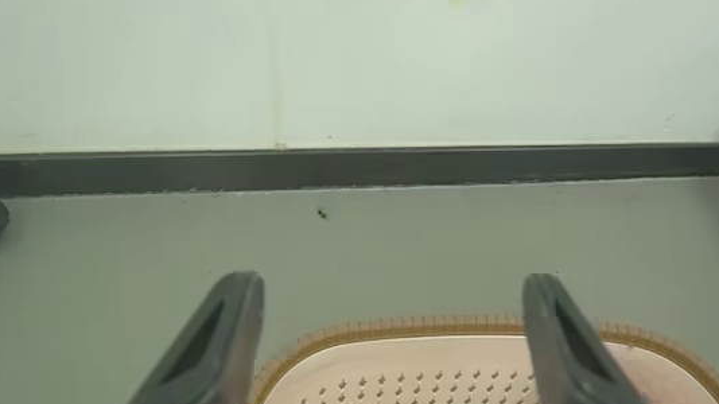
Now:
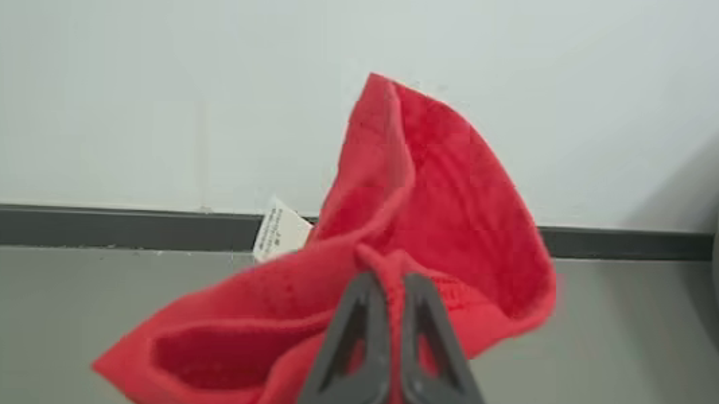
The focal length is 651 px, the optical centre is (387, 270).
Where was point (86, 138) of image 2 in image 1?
[160, 77]
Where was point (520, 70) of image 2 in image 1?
out of view
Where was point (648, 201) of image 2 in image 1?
out of view
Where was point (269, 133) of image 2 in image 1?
[339, 58]
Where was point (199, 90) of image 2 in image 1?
[266, 17]
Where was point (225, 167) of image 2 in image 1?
[297, 99]
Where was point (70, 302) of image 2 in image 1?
[157, 244]
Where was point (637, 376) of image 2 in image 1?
out of view
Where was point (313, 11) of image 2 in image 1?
out of view
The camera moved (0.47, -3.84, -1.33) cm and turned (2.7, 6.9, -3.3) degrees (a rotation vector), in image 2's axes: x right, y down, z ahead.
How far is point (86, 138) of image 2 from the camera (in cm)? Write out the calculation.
In image 1: (160, 77)
Lens distortion: small
Without the rotation = (160, 77) rotated by (-2.7, -6.9, 3.3) degrees = (83, 86)
Disparity in y = 86 - 138 = -52 px
Pixels from centre = 86 - 270 = -184 px
Depth = (focal length * move down - pixels from centre * move ahead) / disparity = (651 * (-3.84) - (-184) * (-1.33)) / (-52) = (-2499.84 - 244.72) / (-52) = -2744.56 / (-52) = 52.8 cm
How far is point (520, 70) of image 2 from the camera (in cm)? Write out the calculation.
In image 1: out of view, so can't triangulate
Depth ~ 54.3 cm
